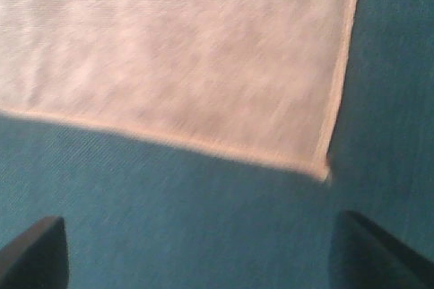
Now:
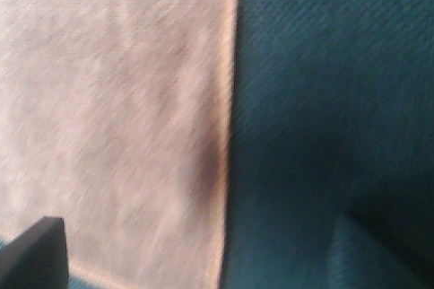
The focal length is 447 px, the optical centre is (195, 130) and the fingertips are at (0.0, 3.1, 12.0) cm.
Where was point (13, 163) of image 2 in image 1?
[142, 65]
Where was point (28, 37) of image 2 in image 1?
out of view
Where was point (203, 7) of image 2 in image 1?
out of view
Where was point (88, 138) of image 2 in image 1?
[226, 36]
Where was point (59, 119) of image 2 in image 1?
[199, 24]
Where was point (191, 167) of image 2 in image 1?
[319, 47]
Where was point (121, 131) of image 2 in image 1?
[259, 27]
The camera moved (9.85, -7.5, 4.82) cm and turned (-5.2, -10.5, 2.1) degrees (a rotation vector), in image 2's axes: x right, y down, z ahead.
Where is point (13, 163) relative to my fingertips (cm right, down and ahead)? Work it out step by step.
In image 1: (142, 65)
Lens distortion: small
Corrected for the turn = (142, 65) rotated by (5.2, 10.5, -2.1) degrees = (221, 24)
Parallax in x = 221 - 13 = 208 px
Pixels from centre = 221 - 195 = 26 px
Depth = (focal length * move right - pixels from centre * move ahead) / parallax = (447 * 9.85 - 26 * 4.82) / 208 = (4402.95 - 125.32) / 208 = 4277.63 / 208 = 20.6 cm
Right of the camera = (x - centre x) * depth / focal length = (13 - 195) * 20.6 / 447 = -8.4 cm
Down from the camera = (y - centre y) * depth / focal length = (163 - 130) * 20.6 / 447 = 1.5 cm
Offset = (right, down, depth) - fingertips = (-8.4, 1.5, 20.6) - (0.0, 3.1, 12.0) = (-8.4, -1.6, 8.6) cm
Between the fingers? no
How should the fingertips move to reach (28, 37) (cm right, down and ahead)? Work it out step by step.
In image 1: out of view, so can't triangulate
Depth by eye: about 18.1 cm
Right of the camera = (x - centre x) * depth / focal length = (28 - 195) * 18.1 / 447 = -6.8 cm
Down from the camera = (y - centre y) * depth / focal length = (37 - 130) * 18.1 / 447 = -3.8 cm
Offset = (right, down, depth) - fingertips = (-6.8, -3.8, 18.1) - (0.0, 3.1, 12.0) = (-6.8, -6.9, 6.1) cm
Between the fingers? no
